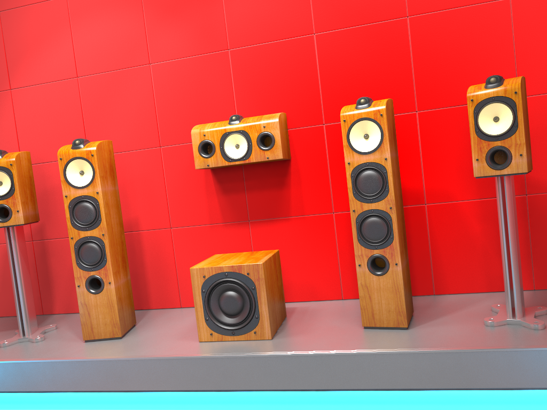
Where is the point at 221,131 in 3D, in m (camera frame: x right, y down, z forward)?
(-0.28, -0.40, 2.54)

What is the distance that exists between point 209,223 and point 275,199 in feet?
1.43

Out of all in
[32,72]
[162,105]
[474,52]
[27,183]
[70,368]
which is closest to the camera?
[70,368]

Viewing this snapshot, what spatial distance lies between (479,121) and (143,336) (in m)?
1.90

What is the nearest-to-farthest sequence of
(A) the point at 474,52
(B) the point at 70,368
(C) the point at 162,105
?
1. (B) the point at 70,368
2. (A) the point at 474,52
3. (C) the point at 162,105

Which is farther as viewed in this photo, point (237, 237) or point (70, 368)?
point (237, 237)

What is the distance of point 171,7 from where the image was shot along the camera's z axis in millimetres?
2791

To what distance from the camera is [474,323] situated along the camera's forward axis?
82.0 inches

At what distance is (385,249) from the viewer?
82.7 inches

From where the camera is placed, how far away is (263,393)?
2.19 m

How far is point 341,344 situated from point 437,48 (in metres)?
1.59

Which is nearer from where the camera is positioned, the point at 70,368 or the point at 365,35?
the point at 70,368

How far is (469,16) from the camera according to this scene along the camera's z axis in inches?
95.8

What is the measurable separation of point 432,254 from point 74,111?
7.64 ft

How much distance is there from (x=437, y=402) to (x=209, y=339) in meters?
1.04

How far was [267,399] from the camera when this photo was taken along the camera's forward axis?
214 cm

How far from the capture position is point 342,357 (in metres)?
1.92

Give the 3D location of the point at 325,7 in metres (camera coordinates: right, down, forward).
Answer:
(0.28, -1.08, 2.59)

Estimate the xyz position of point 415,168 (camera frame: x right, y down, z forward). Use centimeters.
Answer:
(77, -19, 255)

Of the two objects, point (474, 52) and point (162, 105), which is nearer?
point (474, 52)

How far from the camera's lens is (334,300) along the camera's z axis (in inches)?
107

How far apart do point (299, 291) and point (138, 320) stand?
0.96 m

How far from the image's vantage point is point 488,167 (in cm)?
198
